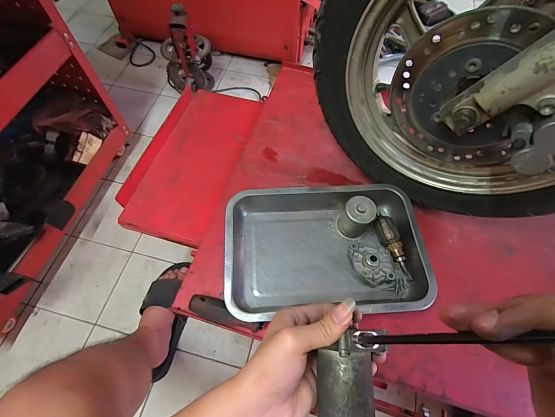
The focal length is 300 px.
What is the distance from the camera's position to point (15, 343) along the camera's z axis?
74.1 centimetres

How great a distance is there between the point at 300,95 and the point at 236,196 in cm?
32.5

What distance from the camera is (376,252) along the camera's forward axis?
479 mm

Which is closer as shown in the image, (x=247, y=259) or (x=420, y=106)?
(x=420, y=106)

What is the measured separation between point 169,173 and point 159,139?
81 mm

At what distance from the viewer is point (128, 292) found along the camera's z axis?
798 millimetres

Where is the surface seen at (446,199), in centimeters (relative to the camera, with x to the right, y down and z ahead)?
(27.8, -1.4, 48.7)

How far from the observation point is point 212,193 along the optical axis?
1.886 feet

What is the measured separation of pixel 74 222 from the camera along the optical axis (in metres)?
0.875

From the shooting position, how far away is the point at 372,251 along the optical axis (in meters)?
0.481

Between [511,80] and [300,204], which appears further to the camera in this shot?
[300,204]

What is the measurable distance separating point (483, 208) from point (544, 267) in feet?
0.583

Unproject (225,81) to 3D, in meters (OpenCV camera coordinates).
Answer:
(-0.205, -0.498, 1.165)

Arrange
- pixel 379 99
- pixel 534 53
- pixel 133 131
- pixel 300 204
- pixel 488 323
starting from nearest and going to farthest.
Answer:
1. pixel 488 323
2. pixel 534 53
3. pixel 379 99
4. pixel 300 204
5. pixel 133 131

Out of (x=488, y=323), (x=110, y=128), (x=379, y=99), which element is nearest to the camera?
(x=488, y=323)

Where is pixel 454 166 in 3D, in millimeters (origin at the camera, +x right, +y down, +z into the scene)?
(280, -66, 470)

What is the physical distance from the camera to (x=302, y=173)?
0.579m

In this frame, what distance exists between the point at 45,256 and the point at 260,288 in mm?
668

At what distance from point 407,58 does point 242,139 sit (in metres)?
0.356

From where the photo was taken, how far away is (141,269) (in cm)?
82.4

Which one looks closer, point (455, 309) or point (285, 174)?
point (455, 309)

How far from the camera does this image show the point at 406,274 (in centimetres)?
47.5

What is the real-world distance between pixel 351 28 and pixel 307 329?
0.364 meters
